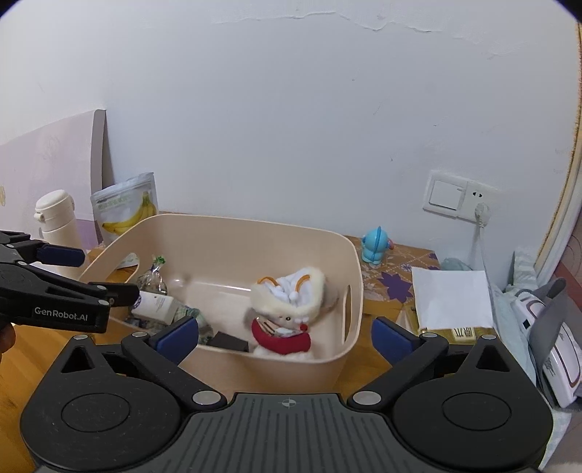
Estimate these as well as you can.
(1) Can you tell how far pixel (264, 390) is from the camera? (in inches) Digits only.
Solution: 8.7
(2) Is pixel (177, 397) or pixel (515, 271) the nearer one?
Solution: pixel (177, 397)
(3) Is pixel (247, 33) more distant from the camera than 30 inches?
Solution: no
